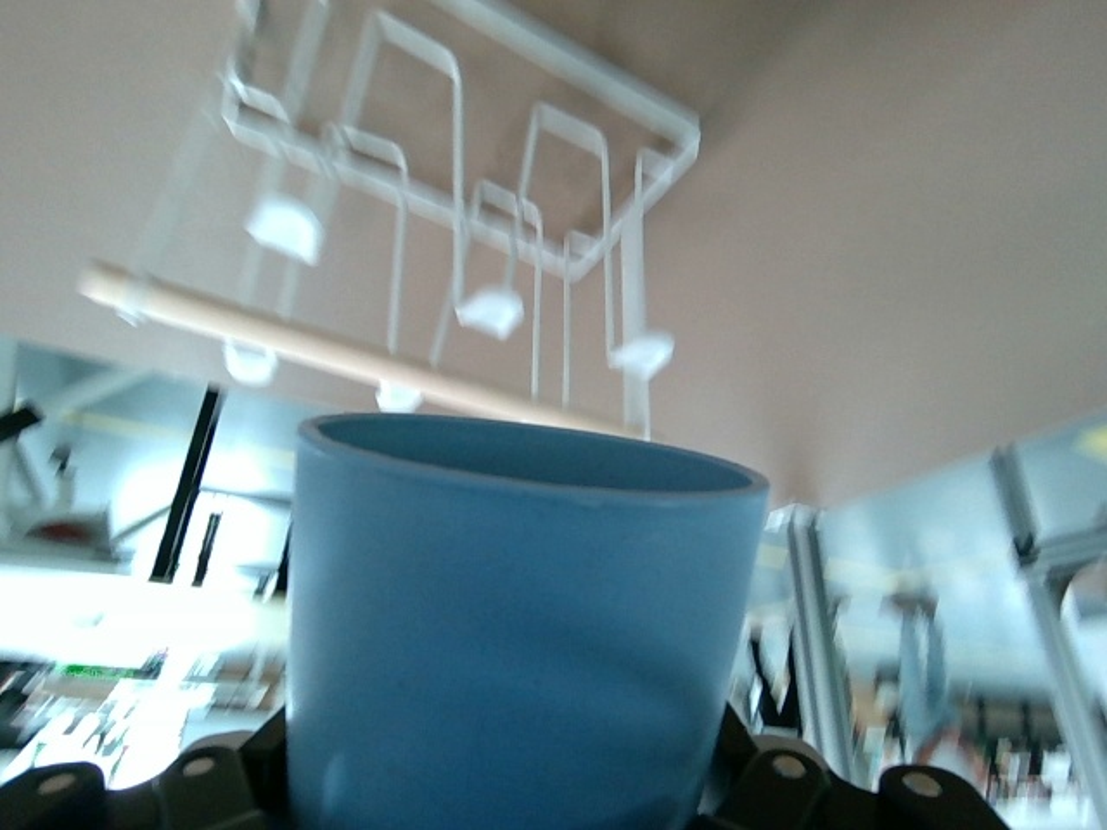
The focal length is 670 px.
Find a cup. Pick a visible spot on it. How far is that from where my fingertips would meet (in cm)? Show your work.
Where the fingertips would meet: pixel (516, 675), depth: about 16.4 cm
Cup: pixel (521, 632), depth: about 7.8 cm
Ahead = object depth - fingertip depth = 7.8 - 16.4 = -8.6 cm
Right of the fingertips: about 0.6 cm
Down from the fingertips: about -3.8 cm
Total distance = sqrt(ahead^2 + right^2 + down^2) = sqrt((-8.6)^2 + 0.6^2 + (-3.8)^2) = 9.4 cm
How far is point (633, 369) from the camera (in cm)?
29.8
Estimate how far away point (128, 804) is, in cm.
9.8
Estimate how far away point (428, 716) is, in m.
0.080
